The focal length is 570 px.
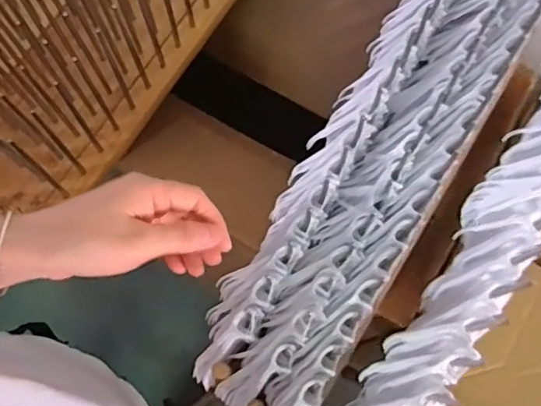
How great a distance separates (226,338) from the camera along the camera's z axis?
43.1 centimetres

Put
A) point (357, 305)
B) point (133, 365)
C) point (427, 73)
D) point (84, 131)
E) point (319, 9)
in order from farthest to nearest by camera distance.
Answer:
point (133, 365) > point (319, 9) > point (84, 131) > point (427, 73) > point (357, 305)

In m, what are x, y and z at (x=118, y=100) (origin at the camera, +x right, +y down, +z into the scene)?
(-0.157, -0.105, 0.578)

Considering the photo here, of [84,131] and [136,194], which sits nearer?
[136,194]

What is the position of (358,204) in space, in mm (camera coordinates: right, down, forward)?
(71, 1, 465)

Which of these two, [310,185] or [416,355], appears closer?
[416,355]

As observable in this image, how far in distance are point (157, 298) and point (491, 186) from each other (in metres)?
1.025

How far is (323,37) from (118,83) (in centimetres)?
25.2

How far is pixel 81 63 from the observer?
0.596 meters

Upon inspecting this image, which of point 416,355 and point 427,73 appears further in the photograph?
point 427,73

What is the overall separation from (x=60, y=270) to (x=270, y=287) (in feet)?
0.523

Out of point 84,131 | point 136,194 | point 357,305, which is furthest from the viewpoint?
point 84,131

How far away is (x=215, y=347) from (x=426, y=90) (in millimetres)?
282

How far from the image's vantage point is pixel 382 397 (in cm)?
39.6

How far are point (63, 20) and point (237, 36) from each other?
0.700 ft

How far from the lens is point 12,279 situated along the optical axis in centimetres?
34.6

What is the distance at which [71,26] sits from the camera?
605 mm

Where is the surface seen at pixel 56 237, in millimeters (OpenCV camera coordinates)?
(-127, 20, 331)

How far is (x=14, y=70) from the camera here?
0.583 metres

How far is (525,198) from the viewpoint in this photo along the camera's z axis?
0.410 metres

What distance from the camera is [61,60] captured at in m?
0.596

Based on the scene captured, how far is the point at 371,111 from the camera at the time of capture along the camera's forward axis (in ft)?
1.538

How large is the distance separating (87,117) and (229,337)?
28.4cm
